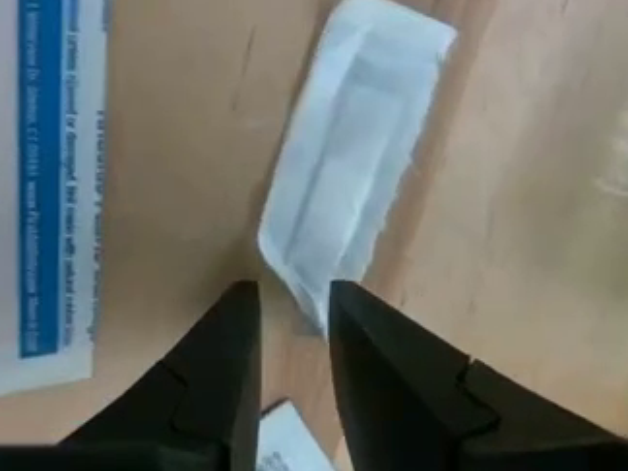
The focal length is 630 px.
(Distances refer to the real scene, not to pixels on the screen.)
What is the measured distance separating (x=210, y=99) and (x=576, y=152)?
0.07 m

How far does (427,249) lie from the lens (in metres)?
0.12

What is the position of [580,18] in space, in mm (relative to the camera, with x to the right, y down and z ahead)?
(46, -38, 114)

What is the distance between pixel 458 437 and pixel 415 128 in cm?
5.8

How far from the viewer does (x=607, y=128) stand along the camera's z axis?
12.5 cm

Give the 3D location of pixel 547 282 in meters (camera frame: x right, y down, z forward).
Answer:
(0.046, 0.009, 0.132)

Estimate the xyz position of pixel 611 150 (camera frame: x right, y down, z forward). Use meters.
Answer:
(0.057, -0.017, 0.127)

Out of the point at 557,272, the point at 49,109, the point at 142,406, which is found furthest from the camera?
the point at 557,272

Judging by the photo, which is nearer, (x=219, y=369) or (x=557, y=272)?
(x=219, y=369)

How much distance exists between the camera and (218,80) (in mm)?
93

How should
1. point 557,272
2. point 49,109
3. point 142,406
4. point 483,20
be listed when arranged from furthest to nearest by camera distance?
point 557,272
point 483,20
point 49,109
point 142,406

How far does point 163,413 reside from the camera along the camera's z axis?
63 mm

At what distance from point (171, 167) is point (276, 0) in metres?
0.03

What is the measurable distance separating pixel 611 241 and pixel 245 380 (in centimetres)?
9.4

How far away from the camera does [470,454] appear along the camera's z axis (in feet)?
0.21

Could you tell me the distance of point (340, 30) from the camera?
0.320 ft

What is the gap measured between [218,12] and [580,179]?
3.04 inches

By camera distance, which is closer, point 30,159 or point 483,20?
point 30,159

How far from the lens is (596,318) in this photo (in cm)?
14.1

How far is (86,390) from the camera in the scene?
0.10 m

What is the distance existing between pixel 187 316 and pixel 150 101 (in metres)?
0.04

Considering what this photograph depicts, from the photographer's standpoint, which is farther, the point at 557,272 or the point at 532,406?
the point at 557,272

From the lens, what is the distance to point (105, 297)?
0.318 feet
